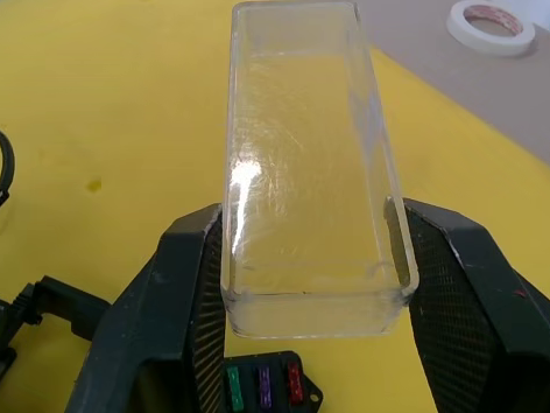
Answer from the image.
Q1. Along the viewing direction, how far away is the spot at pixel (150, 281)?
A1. It's about 6.6 cm away.

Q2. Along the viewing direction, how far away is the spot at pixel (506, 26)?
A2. It's about 58.4 cm away.

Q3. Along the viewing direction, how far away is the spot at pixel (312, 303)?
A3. It's about 8.0 cm away.

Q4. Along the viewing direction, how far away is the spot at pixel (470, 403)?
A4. It's about 6.6 cm away.

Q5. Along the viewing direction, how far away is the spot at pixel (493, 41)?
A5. It's about 53.4 cm away.

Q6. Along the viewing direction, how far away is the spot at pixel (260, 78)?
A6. It's about 11.9 cm away.

